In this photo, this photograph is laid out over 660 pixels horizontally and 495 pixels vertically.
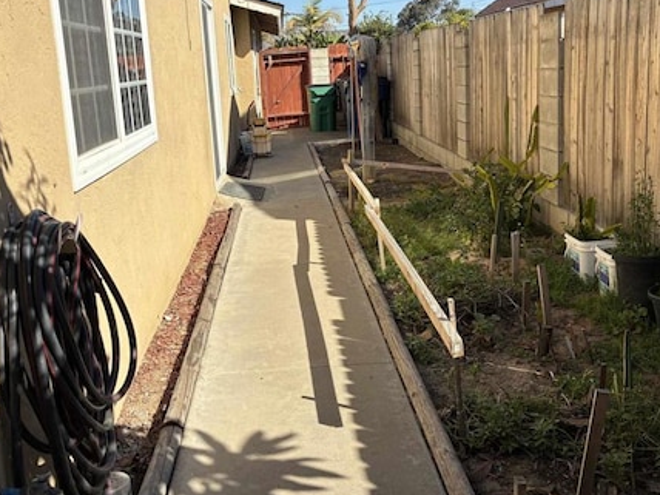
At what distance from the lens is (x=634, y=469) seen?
135 inches

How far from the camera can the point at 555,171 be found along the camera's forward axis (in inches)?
285

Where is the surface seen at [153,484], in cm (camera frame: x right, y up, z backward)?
(-80, -108, -339)

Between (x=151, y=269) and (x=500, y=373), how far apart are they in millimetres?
2578

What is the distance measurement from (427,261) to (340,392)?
2449 mm

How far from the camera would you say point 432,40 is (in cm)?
1225

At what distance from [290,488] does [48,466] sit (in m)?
1.11

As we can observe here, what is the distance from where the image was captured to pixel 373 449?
3.84 meters

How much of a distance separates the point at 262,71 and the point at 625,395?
1919 centimetres

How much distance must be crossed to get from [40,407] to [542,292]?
121 inches

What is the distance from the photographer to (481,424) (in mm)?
3840

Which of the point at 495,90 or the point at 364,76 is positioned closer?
the point at 495,90

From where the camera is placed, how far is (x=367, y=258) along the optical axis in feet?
23.3

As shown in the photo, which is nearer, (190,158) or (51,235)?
(51,235)

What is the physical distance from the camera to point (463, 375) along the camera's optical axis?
4.52m

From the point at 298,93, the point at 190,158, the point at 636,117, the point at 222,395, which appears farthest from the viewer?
the point at 298,93

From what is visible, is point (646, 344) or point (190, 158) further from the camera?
point (190, 158)

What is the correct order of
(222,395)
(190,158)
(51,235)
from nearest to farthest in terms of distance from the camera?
(51,235) → (222,395) → (190,158)

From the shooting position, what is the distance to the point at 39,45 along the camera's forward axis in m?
3.34

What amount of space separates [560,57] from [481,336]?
322cm

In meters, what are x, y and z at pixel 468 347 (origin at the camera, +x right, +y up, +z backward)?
(0.90, -0.65, -4.92)

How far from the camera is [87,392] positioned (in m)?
2.86

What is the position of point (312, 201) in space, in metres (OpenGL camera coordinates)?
(-0.25, 0.66, -10.51)
